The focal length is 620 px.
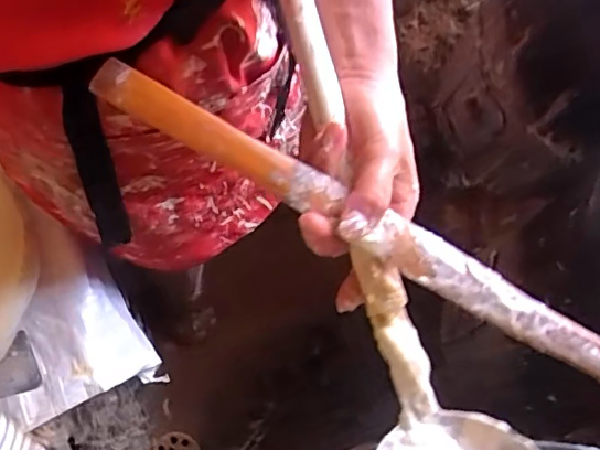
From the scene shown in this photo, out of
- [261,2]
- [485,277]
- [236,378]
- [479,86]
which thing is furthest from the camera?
[236,378]

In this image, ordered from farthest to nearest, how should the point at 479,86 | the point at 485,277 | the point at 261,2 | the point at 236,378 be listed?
the point at 236,378 > the point at 479,86 > the point at 261,2 > the point at 485,277

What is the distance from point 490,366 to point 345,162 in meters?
0.61

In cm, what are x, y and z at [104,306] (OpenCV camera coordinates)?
(-24.6, 10.2, 74.9)

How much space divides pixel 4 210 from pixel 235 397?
2.552 ft

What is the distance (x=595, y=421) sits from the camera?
2.346 feet

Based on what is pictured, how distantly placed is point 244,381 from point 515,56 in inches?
32.40

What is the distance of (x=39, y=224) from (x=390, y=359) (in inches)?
21.45

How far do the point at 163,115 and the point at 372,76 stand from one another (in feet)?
0.42

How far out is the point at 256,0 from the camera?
476 mm

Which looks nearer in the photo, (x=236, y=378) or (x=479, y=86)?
(x=479, y=86)

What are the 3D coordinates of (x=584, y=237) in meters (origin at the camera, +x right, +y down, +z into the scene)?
(0.277, 0.014, 0.669)

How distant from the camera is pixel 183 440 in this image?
1.21 m

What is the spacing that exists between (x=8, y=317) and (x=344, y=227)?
1.543 ft

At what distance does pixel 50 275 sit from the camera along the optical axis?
0.72 metres

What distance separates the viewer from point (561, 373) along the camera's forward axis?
762mm

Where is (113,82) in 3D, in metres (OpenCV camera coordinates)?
(-0.111, -0.084, 0.358)

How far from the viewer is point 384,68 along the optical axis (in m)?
0.39

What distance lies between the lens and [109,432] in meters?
1.22

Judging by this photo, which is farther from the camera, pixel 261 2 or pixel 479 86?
pixel 479 86

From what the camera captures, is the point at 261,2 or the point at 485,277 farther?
the point at 261,2

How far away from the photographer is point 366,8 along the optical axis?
39.9 cm

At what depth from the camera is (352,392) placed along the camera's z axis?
1.42 m
